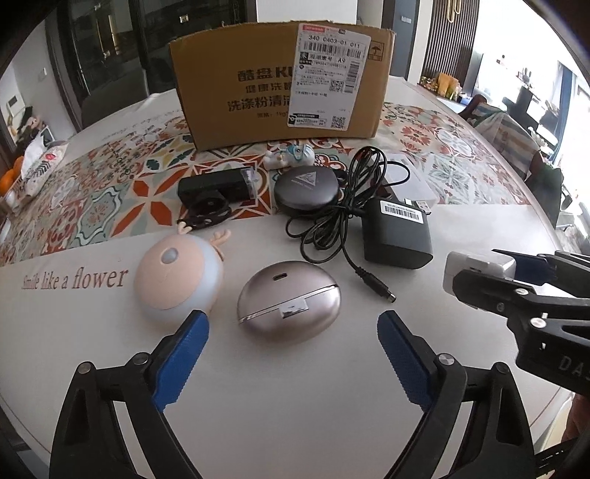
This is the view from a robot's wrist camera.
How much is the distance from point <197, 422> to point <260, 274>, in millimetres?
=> 111
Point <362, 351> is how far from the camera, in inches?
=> 5.2
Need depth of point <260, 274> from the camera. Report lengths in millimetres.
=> 138
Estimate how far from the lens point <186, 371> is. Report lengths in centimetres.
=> 8.2
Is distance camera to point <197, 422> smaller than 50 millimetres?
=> no
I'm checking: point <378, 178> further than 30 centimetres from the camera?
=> no
